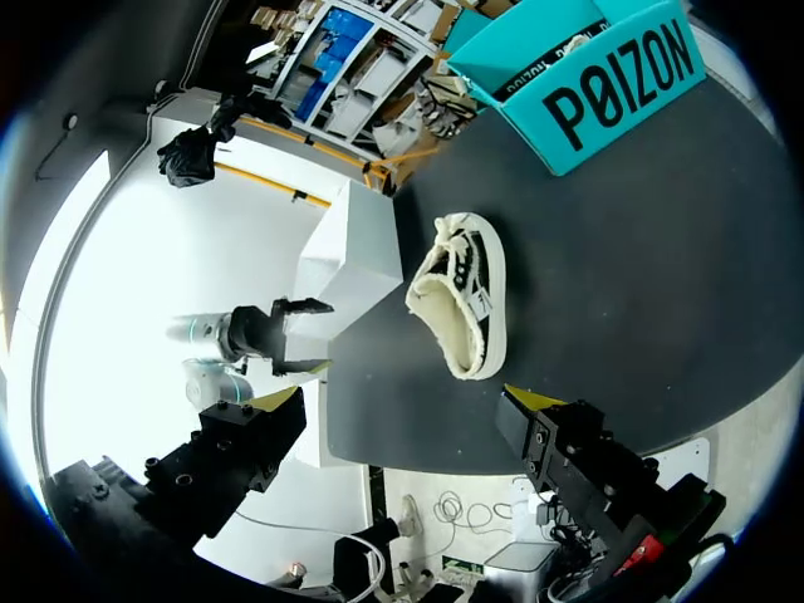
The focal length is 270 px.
Question: Before I pick it up, is the shoe wider than 25 centimetres? Write 1 for yes and 0 for no.
Answer: 0

